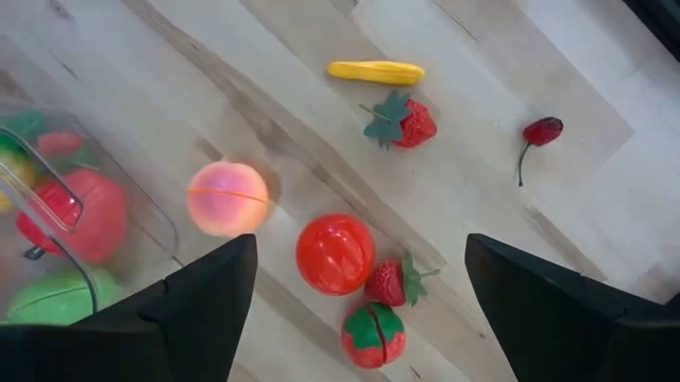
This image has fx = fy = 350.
**Is the red tomato small enough across to fit a 9.9cm opening? (yes/no)**
yes

**How far does the camera sit from the cherry? In cm, please.**
The cherry sits 23.5cm from the camera.

**Estimate the real-world distance between the red tomato at x=335, y=253 and the cherry at x=542, y=132. In cm, please.**
Between the red tomato and the cherry, the distance is 16.3cm.

